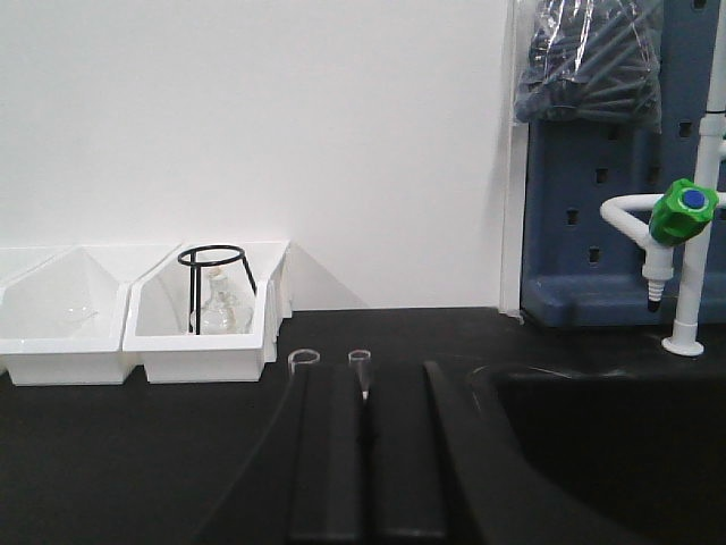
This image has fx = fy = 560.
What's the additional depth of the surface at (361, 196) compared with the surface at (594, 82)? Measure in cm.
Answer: 13.6 cm
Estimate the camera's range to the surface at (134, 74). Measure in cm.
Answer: 75.5 cm
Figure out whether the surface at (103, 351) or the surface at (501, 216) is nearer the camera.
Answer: the surface at (103, 351)
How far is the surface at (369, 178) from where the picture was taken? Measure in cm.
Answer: 79.2 cm
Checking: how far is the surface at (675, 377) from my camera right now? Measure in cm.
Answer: 63.6 cm
